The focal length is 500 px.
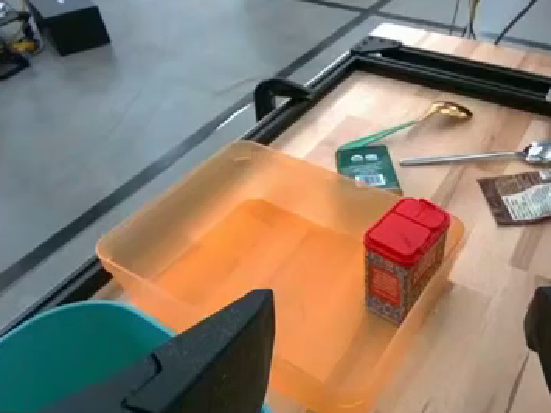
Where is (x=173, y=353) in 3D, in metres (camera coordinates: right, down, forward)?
(-0.015, 0.022, 0.077)

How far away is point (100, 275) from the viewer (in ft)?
1.568

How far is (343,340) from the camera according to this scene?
408 mm

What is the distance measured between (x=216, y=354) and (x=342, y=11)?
11.790 feet

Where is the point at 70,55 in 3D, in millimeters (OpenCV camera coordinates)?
(-1179, -886, 3200)

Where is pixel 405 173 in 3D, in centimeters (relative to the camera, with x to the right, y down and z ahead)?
(15.1, -3.8, 56.5)

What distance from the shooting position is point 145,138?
2436 millimetres

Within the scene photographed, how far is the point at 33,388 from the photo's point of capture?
1.052 feet

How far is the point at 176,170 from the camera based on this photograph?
222.0 centimetres

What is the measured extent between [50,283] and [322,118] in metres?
1.435

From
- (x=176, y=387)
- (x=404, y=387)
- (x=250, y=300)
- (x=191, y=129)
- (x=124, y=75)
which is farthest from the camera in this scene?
(x=124, y=75)

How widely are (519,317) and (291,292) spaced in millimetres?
200

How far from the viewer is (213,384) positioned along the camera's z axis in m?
0.074

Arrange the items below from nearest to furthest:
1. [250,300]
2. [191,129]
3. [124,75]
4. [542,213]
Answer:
[250,300] < [542,213] < [191,129] < [124,75]

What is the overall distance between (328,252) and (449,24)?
308.7 cm

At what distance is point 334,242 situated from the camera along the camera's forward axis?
49.2cm

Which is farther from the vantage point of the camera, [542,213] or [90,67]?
[90,67]

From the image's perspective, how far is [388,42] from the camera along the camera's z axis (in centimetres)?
77.3

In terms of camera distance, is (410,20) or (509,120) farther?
(410,20)

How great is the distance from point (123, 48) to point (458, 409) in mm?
3221

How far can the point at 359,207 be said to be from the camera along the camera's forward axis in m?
0.469

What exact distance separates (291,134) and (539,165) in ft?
1.003
